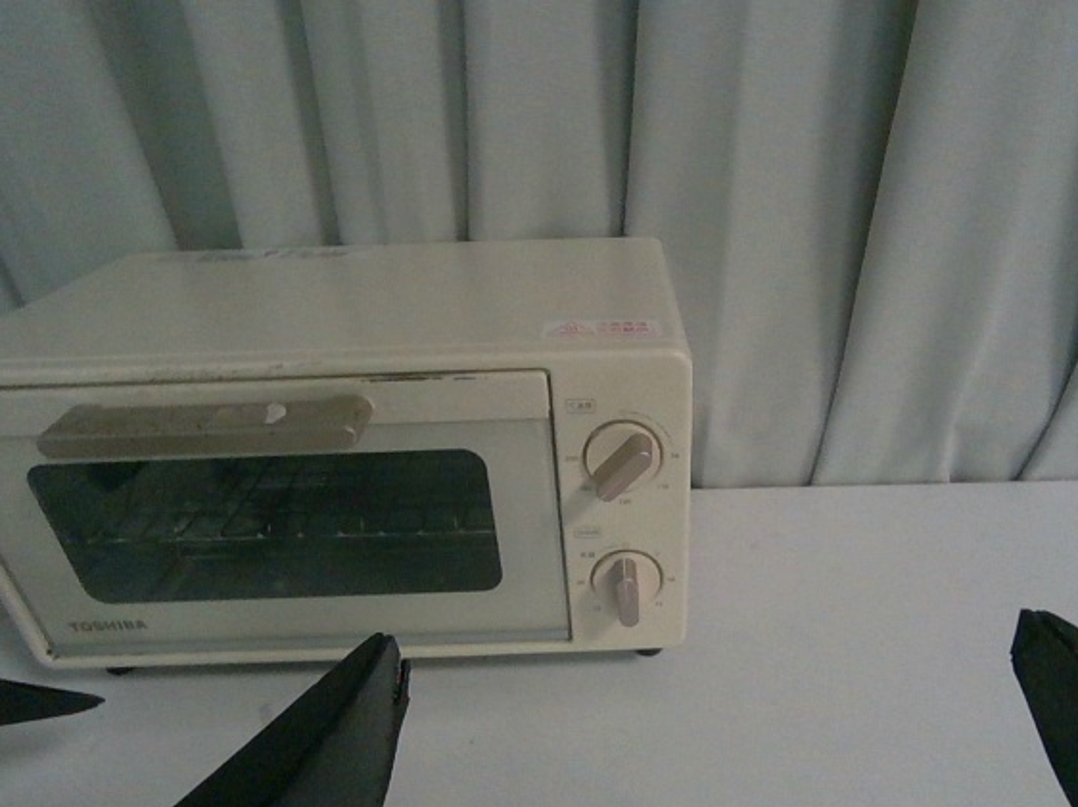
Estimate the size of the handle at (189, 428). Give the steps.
Physical size: about 13.1 cm
Edges: (42, 434), (366, 422)
Apparent size = sqrt((366 - 42)^2 + (434 - 422)^2) = 324 px
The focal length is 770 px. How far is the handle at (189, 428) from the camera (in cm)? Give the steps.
Distance = focal length * physical size / apparent size = 770 * 13.1 / 324 = 31.1 cm
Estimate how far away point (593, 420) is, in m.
0.345
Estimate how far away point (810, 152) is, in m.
0.461
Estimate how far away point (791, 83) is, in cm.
44.0
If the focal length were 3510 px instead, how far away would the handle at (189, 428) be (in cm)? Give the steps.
Distance = focal length * physical size / apparent size = 3510 * 13.1 / 324 = 141.9 cm
